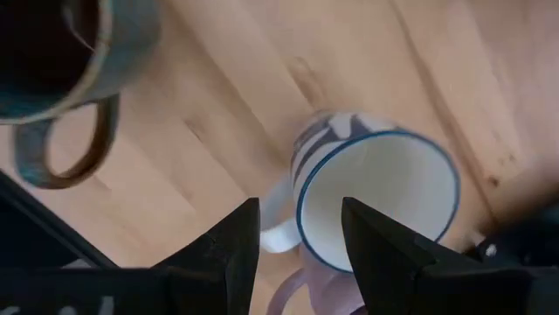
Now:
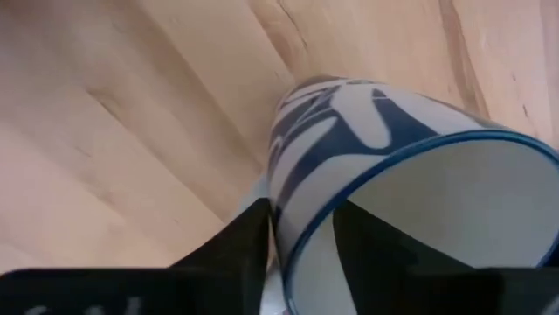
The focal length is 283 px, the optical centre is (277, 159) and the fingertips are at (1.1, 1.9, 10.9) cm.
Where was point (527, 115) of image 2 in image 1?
[499, 140]
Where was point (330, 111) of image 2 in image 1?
[327, 125]
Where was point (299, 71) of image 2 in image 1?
[317, 106]
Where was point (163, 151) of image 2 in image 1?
[226, 161]
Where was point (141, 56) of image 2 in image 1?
[218, 99]
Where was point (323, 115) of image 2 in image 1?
[323, 127]
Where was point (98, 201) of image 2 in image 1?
[181, 197]
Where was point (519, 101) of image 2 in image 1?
[488, 127]
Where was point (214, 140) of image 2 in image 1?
[259, 153]
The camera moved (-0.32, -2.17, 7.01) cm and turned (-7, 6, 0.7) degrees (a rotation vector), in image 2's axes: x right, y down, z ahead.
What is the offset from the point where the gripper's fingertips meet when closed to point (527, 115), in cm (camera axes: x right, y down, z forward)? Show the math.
In image 1: (499, 140)
Lens distortion: small
Corrected for the turn = (499, 140) rotated by (7, -6, -0.7) degrees = (457, 105)
Disparity in x = 457 - 527 = -70 px
Pixels from centre = 457 - 277 = 180 px
Depth = (focal length * move right - pixels from centre * move ahead) / disparity = (283 * (-0.32) - 180 * 7.01) / (-70) = (-90.56 - 1261.8) / (-70) = -1352.36 / (-70) = 19.3 cm
Right of the camera ~ 17.3 cm
Down from the camera ~ -3.0 cm
Offset = (right, down, depth) - fingertips = (17.3, -3.0, 19.3) - (1.1, 1.9, 10.9) = (16.2, -4.9, 8.4) cm
Between the fingers? no
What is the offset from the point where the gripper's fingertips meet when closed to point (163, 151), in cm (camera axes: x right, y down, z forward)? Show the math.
In image 1: (226, 161)
Lens distortion: small
Corrected for the turn = (226, 161) rotated by (7, -6, -0.7) degrees = (194, 127)
Disparity in x = 194 - 163 = 31 px
Pixels from centre = 194 - 277 = -83 px
Depth = (focal length * move right - pixels from centre * move ahead) / disparity = (283 * (-0.32) - (-83) * 7.01) / 31 = (-90.56 - (-581.83)) / 31 = 491.27 / 31 = 15.8 cm
Right of the camera = (x - centre x) * depth / focal length = (163 - 277) * 15.8 / 283 = -6.4 cm
Down from the camera = (y - centre y) * depth / focal length = (151 - 159) * 15.8 / 283 = -0.4 cm
Offset = (right, down, depth) - fingertips = (-6.4, -0.4, 15.8) - (1.1, 1.9, 10.9) = (-7.5, -2.3, 4.9) cm
Between the fingers? no
